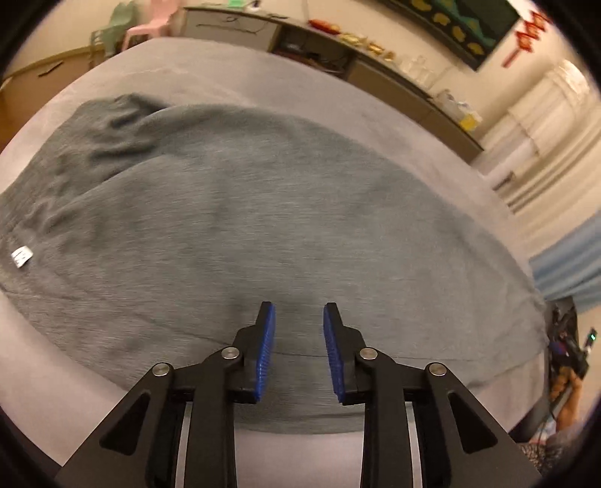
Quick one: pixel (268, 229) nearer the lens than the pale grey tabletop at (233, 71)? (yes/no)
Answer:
Yes.
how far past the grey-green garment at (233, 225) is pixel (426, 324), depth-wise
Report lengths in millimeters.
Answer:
31 mm.
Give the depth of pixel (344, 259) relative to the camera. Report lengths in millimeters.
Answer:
175 mm.
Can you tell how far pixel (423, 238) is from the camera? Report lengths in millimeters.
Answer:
229 mm.
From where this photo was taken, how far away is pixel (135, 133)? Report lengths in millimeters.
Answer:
144 mm.
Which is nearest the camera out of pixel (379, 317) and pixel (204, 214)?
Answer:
Pixel (204, 214).
